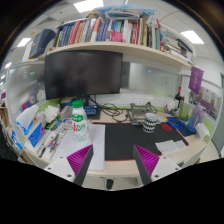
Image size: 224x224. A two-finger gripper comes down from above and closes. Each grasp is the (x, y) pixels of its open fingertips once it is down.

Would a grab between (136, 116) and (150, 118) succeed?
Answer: No

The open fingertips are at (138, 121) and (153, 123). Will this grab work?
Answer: No

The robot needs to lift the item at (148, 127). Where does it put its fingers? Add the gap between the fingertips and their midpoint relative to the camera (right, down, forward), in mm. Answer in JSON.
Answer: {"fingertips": [[143, 118], [157, 122]], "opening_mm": 90, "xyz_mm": [225, 54, 486]}

